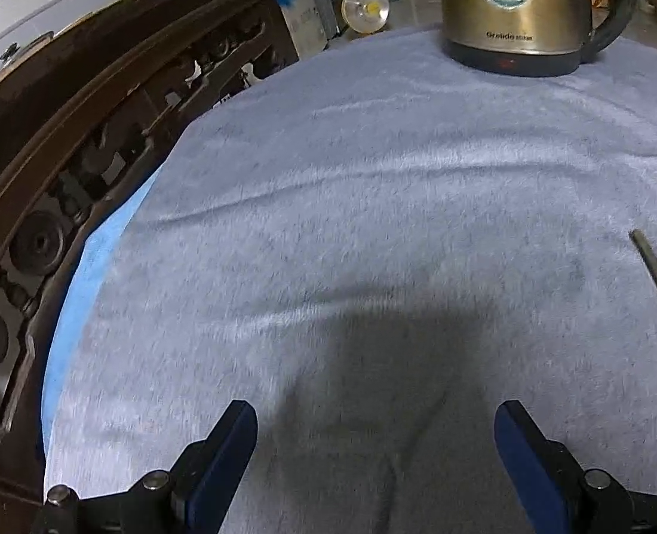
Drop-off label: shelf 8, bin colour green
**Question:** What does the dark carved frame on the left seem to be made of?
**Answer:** Wood

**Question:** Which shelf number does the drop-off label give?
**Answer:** Shelf 8

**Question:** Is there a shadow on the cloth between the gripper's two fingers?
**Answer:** Yes, there is.

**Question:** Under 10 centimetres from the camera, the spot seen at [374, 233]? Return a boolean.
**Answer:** false

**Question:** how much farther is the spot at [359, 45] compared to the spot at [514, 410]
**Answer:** Around 32.9 centimetres, I think.

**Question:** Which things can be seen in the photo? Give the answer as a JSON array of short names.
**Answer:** ["kettle", "grey cloth", "blue material under the cloth", "dark carved frame", "gripper fingers", "thin stick-like object", "clear round object"]

